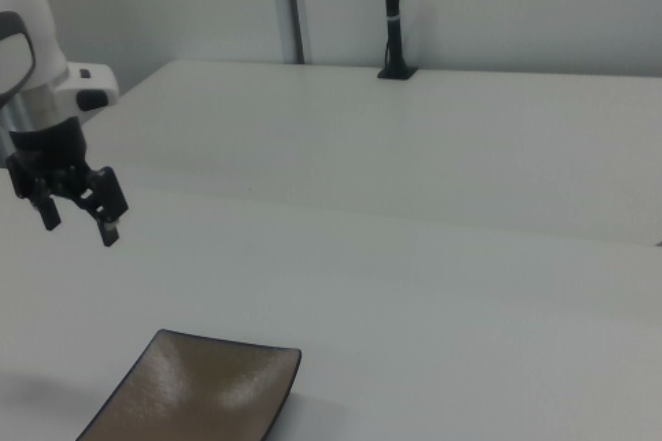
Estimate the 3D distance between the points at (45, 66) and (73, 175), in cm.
13.4
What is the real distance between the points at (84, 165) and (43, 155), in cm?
5.1
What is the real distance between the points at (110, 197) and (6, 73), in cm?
20.2
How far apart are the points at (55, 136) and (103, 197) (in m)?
0.085
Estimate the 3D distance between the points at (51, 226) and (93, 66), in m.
0.221
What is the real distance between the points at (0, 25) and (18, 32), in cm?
1.8
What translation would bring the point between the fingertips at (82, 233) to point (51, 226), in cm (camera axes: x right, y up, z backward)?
-4.2, 0.9, -1.3
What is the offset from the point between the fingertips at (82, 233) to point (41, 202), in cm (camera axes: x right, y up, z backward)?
-4.7, 3.8, 0.9
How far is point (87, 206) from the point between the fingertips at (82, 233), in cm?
7.6
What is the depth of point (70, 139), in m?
0.905
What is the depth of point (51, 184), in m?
0.958
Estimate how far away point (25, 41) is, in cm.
78.9
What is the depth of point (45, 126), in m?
0.887
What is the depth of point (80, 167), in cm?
92.7
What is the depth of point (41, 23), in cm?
82.5
